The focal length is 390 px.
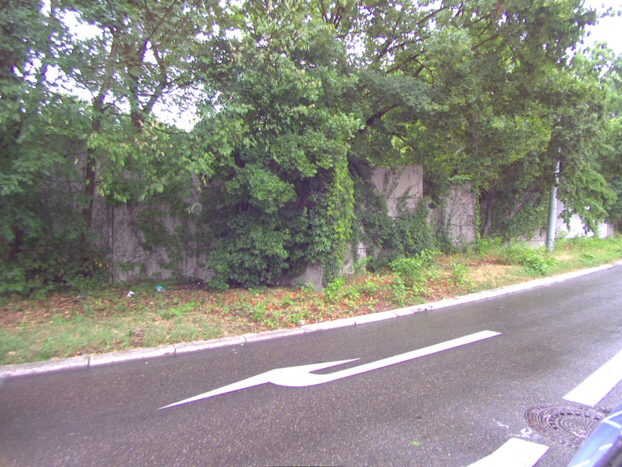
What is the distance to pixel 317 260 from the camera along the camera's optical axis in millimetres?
8447

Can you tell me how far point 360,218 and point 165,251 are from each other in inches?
222

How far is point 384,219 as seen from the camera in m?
11.6

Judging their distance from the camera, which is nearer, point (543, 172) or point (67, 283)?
point (67, 283)

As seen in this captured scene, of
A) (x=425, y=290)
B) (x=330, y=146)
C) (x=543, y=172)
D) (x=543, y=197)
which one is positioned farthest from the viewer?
(x=543, y=197)

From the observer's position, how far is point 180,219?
9574 millimetres

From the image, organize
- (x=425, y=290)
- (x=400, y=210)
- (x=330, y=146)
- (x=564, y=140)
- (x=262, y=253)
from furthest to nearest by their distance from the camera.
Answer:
(x=564, y=140), (x=400, y=210), (x=425, y=290), (x=262, y=253), (x=330, y=146)

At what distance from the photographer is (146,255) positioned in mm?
9142

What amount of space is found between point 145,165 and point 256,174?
7.66ft

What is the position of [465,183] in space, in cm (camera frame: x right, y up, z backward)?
(621, 194, -1557)

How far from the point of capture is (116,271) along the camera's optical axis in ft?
28.1

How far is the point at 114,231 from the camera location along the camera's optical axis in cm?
850

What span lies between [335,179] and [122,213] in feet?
16.0

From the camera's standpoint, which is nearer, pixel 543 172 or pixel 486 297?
pixel 486 297

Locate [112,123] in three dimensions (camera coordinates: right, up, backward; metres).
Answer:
(-2.92, 1.56, -5.63)

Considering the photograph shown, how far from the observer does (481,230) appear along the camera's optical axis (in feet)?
51.2

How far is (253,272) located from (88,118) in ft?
14.1

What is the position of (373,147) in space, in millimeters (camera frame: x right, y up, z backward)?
(1733, 2305, -10748)

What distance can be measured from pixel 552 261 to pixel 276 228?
34.2 ft

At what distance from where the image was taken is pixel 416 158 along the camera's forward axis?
511 inches

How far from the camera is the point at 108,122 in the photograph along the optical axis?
5.50 m

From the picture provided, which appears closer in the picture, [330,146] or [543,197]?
[330,146]

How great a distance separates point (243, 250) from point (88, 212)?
3287 millimetres
